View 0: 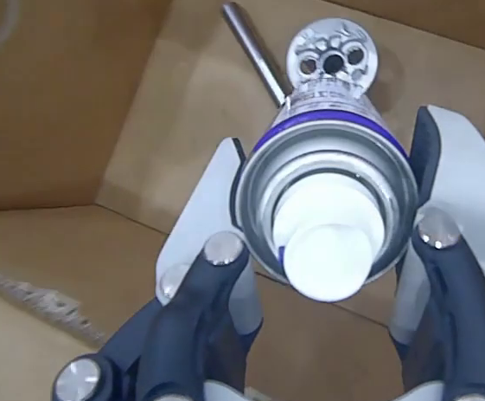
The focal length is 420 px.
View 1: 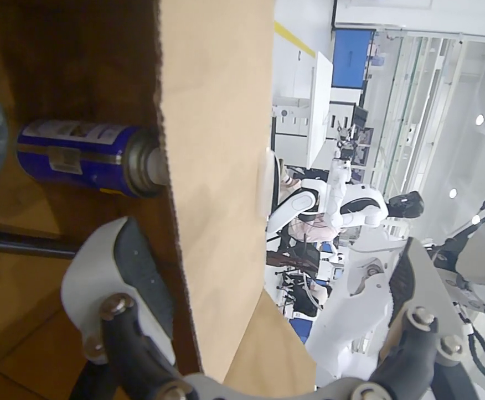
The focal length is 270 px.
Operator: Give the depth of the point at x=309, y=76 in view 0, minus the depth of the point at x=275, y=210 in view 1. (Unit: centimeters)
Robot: -188.5 cm.
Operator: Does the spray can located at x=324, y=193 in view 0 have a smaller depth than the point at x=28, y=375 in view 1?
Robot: Yes.
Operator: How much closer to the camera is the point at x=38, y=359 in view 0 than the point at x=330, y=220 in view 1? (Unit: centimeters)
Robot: 142.7 cm.
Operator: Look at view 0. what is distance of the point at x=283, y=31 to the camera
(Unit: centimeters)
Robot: About 31.5 cm.
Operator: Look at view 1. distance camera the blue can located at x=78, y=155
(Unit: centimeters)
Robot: About 16.5 cm.
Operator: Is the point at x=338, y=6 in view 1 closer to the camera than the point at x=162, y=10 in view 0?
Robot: No.
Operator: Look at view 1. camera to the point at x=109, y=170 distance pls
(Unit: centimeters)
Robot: About 16.0 cm.
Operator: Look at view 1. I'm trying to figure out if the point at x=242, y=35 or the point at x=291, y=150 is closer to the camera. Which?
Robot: The point at x=242, y=35.
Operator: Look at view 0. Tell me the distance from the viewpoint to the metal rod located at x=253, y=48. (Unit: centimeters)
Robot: About 30.9 cm.
